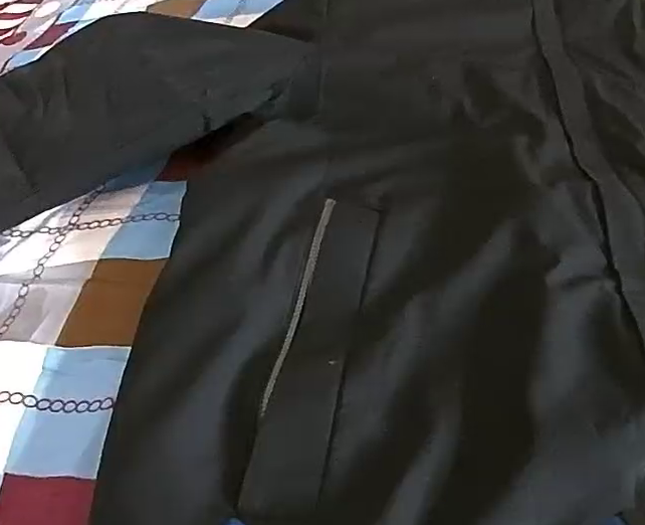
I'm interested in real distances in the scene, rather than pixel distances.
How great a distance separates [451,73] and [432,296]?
23.2 centimetres

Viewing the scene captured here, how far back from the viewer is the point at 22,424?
0.948ft

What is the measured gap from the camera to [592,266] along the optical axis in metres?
0.30

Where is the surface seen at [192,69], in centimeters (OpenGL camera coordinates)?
(-9.6, 13.9, -42.4)

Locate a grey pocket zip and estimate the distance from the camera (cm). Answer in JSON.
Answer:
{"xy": [296, 311], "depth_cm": 29.7}

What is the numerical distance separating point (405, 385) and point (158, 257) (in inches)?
7.28

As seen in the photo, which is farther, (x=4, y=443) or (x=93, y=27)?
(x=93, y=27)

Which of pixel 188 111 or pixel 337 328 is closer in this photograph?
pixel 337 328

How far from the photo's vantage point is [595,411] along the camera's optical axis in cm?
23.4

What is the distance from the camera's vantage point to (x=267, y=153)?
1.254 ft

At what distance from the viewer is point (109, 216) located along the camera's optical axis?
407 mm

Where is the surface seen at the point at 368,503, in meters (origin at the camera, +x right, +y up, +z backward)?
(0.016, -0.092, -0.225)

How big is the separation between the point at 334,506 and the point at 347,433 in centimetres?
3.2

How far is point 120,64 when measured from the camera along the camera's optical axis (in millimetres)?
434

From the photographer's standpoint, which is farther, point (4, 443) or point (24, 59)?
point (24, 59)

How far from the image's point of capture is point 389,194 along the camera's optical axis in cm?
34.8

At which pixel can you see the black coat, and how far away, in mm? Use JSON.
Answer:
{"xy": [531, 310], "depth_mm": 274}

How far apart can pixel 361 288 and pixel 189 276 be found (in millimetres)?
88

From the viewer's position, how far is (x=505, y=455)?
8.98 inches
